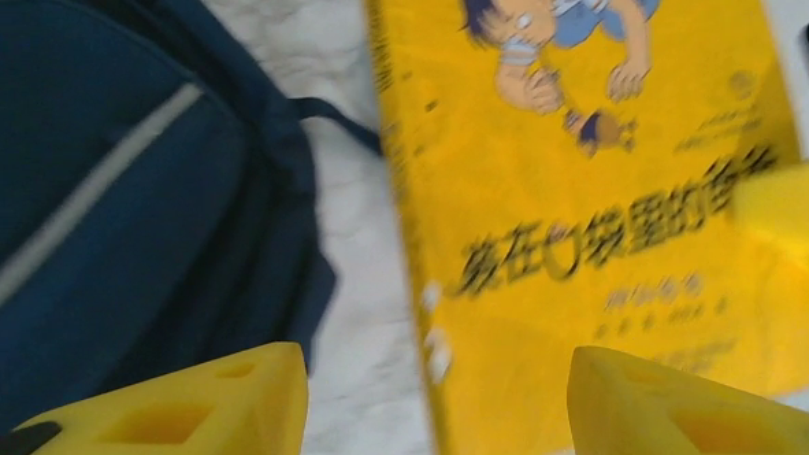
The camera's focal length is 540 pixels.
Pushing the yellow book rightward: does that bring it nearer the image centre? no
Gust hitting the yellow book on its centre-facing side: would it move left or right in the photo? right
